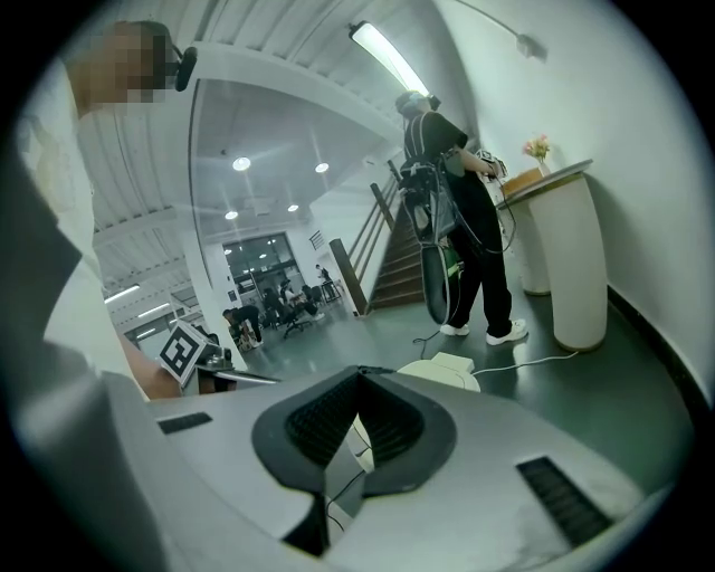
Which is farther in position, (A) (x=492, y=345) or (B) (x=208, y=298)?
(B) (x=208, y=298)

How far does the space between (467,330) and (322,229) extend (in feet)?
8.19

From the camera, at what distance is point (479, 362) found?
76.9 centimetres

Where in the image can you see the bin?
(444, 370)

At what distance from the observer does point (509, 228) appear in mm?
1011

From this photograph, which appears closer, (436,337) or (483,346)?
(483,346)

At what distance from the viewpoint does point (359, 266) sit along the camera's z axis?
2962 mm

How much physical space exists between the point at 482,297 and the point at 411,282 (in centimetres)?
106.6

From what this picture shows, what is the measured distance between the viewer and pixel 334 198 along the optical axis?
314.8cm

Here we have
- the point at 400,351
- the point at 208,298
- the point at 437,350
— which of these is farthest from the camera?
the point at 208,298

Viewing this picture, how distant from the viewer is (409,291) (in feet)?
7.62

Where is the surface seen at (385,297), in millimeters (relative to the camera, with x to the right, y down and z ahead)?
(445, 224, 2633)

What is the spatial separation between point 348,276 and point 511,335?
7.512ft

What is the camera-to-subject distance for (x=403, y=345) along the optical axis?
136.0 cm

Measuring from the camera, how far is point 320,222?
2745 mm

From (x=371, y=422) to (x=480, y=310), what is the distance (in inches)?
62.68

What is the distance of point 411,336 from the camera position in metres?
1.44

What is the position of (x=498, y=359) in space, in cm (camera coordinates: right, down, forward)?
(76.1, 40.9, 71.0)
